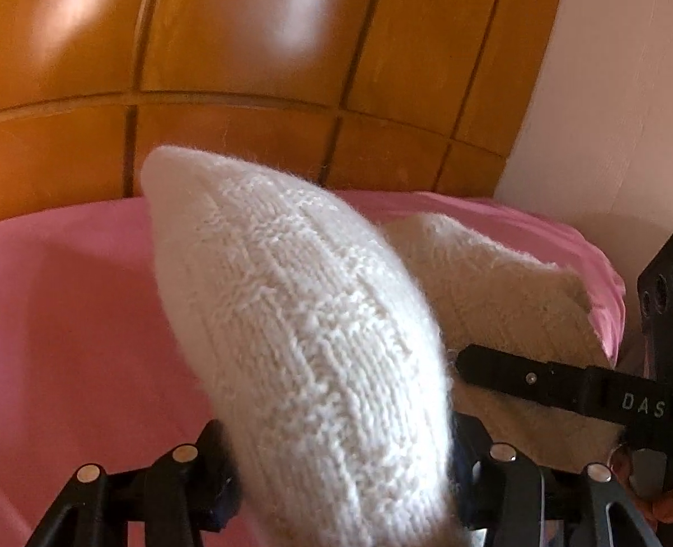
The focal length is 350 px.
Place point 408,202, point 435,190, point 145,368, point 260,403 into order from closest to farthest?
point 260,403, point 145,368, point 408,202, point 435,190

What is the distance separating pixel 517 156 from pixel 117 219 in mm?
1173

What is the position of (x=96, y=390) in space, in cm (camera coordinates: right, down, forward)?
(-18.2, 8.4, 20.2)

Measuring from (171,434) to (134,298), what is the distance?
5.91 inches

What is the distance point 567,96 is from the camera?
0.830m

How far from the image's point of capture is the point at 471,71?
731 mm

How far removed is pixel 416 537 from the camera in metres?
0.072

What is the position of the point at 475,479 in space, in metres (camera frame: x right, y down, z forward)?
(0.039, 0.057, 0.077)

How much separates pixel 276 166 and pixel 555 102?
95.4 cm

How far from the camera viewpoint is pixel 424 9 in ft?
1.786

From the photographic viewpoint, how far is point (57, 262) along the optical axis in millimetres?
295

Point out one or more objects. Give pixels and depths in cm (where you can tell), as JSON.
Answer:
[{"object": "pink bed", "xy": [22, 331]}, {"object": "white knitted garment", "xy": [307, 331], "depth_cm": 9.4}, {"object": "wooden headboard", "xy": [229, 56], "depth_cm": 43.3}]

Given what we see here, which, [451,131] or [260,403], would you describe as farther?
[451,131]

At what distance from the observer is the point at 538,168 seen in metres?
0.981

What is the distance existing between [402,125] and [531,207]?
608mm

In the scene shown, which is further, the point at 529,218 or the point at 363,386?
the point at 529,218

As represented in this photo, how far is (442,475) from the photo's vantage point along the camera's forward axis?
85mm

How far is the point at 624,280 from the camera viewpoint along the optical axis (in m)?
0.776
